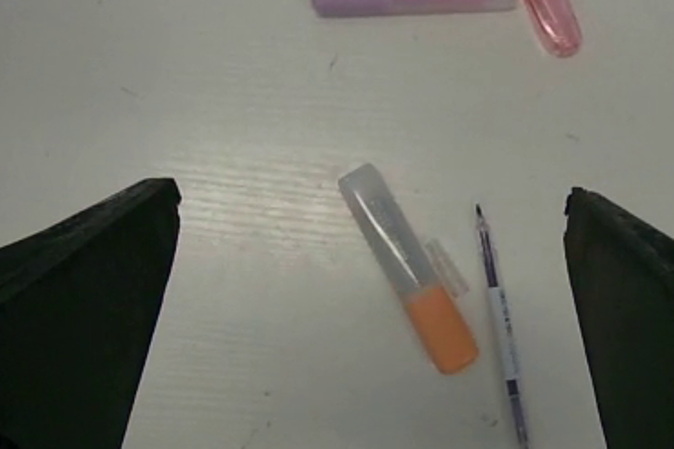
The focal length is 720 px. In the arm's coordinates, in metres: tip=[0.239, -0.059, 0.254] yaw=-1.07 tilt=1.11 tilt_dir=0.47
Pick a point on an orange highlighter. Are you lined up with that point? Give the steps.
Orange highlighter: pixel (411, 268)
Spot straight below the gripper: (360, 253)
Error right in the image ≈ 0.027 m
Error up in the image ≈ -0.008 m
Image right, in the arm's axes = (cos(yaw), sin(yaw)) = (cos(-1.07), sin(-1.07)) = (0.480, -0.877)
Image up, in the arm's axes = (-sin(yaw), cos(yaw)) = (0.877, 0.480)
Move = error right × image right + error up × image up = 0.027 × (0.480, -0.877) + (-0.008) × (0.877, 0.480) = (0.006, -0.028) m
New position = tip + move = (0.239, -0.059) + (0.006, -0.028) = (0.245, -0.087) m
Distance to move = √(0.006² + (-0.028)²) = 0.029 m
Lined up (within 0.02 m)? 0.029 ≥ 0.02, so no
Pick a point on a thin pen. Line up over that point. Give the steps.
Thin pen: pixel (502, 339)
Spot straight below the gripper: (360, 253)
Error right in the image ≈ 0.076 m
Error up in the image ≈ -0.045 m
Image right, in the arm's axes = (cos(yaw), sin(yaw)) = (cos(-1.07), sin(-1.07)) = (0.480, -0.877)
Image up, in the arm's axes = (-sin(yaw), cos(yaw)) = (0.877, 0.480)
Move = error right × image right + error up × image up = 0.076 × (0.480, -0.877) + (-0.045) × (0.877, 0.480) = (-0.003, -0.088) m
New position = tip + move = (0.239, -0.059) + (-0.003, -0.088) = (0.236, -0.147) m
Distance to move = √((-0.003)² + (-0.088)²) = 0.088 m
Lined up before the move (within 0.02 m)? 0.088 ≥ 0.02, so no
